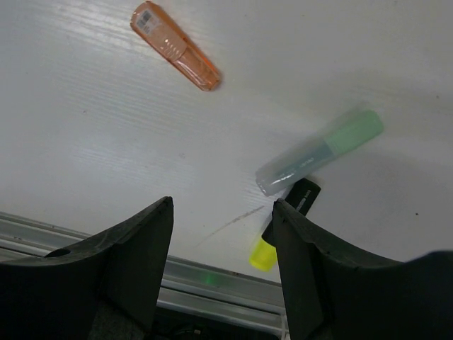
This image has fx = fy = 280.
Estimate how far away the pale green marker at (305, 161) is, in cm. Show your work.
True size ≈ 12.1 cm
Edges: (260, 188), (379, 118)
Size in the image = √((379 - 260)² + (188 - 118)²) = 138 px
Depth = focal length · true size / size in the image = 280 · 12.1 / 138 = 24.6 cm
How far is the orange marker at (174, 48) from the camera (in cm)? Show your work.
True size ≈ 2.4 cm
Edges: (165, 58), (186, 37)
Size in the image = √((186 - 165)² + (58 - 37)²) = 30 px
Depth = focal length · true size / size in the image = 280 · 2.4 / 30 = 22.4 cm
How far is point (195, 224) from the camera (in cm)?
29.4
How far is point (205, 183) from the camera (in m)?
0.277
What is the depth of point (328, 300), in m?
0.063
